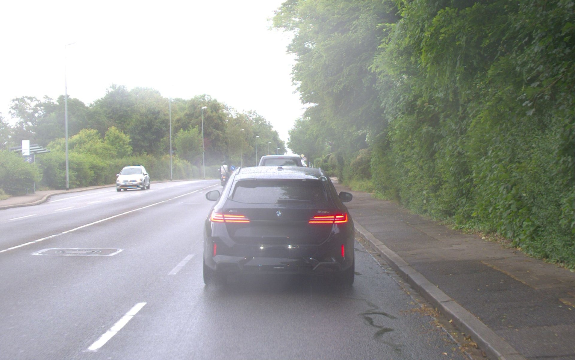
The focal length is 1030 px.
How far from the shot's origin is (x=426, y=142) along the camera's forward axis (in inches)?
939

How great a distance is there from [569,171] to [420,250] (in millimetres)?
5056

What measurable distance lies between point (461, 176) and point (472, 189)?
179 cm

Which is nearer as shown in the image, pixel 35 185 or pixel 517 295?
pixel 517 295

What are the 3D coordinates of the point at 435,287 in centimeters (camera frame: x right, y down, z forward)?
(181, 133, 1234)

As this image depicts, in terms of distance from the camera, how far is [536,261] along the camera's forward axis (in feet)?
48.3

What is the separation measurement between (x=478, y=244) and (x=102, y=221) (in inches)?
463

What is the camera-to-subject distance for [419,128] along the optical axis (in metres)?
22.8

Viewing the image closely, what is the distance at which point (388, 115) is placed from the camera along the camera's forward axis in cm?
3129

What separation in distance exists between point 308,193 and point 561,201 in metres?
3.76

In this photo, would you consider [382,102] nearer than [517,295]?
No

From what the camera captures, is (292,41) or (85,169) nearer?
(292,41)

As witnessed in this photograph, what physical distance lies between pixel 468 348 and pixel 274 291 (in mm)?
3301

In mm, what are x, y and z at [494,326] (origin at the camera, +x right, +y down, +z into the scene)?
(1906, 1357, 9375)

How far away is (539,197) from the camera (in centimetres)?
1437

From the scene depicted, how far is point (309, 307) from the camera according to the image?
37.9 ft

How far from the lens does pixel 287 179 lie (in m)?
11.7

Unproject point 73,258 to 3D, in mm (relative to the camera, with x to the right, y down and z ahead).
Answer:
(-3432, 1317, 16576)

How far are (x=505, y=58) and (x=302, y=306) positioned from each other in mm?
5358

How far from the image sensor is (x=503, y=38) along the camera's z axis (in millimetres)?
13482

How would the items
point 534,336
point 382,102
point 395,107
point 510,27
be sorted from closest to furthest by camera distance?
point 534,336 < point 510,27 < point 395,107 < point 382,102

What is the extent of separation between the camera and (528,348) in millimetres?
8167

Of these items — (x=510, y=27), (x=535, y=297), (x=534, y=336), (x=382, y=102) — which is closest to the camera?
(x=534, y=336)
